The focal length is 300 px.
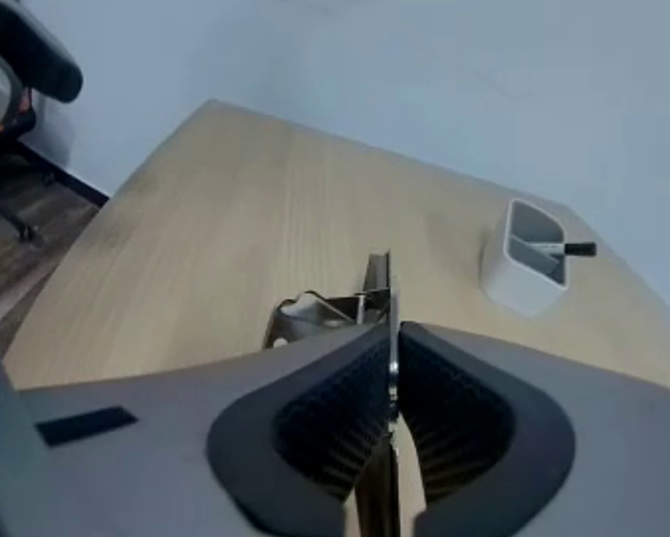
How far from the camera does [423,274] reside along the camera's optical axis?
0.35m

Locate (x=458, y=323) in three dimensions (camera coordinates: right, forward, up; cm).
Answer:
(12.6, 30.5, -6.3)

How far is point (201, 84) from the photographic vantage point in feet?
2.46

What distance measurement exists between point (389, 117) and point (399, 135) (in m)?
0.06

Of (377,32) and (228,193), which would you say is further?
(377,32)

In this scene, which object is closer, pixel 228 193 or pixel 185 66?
pixel 228 193

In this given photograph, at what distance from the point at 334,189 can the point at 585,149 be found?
2.682 ft

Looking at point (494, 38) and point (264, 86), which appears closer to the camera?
point (494, 38)

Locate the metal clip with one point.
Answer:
(377,506)

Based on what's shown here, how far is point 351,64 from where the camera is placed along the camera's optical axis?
0.64m

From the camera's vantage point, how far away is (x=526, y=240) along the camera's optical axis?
1.250 ft

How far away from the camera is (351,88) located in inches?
26.80

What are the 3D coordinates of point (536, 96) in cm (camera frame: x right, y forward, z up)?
(53.3, 58.7, 43.7)

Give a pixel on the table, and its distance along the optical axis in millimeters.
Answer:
(224,228), 302 millimeters

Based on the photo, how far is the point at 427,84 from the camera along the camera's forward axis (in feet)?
2.08

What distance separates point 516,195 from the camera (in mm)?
670

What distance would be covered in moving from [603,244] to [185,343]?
890 mm

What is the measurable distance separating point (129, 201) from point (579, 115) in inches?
39.83

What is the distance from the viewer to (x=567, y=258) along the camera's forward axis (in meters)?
0.32
